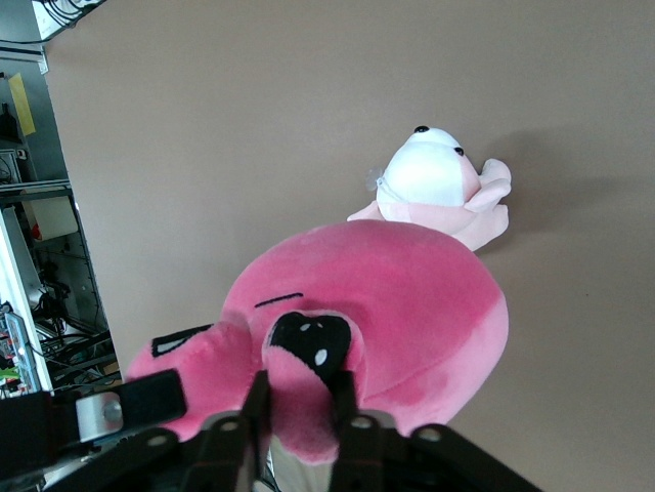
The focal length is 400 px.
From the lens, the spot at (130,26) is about 34.3 inches away.
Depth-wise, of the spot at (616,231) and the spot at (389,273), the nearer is the spot at (389,273).
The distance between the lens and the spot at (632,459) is 18.7 inches.
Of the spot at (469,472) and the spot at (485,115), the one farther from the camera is the spot at (485,115).
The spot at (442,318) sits 6.9 inches from the camera.
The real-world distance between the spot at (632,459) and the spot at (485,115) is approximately 17.8 inches.
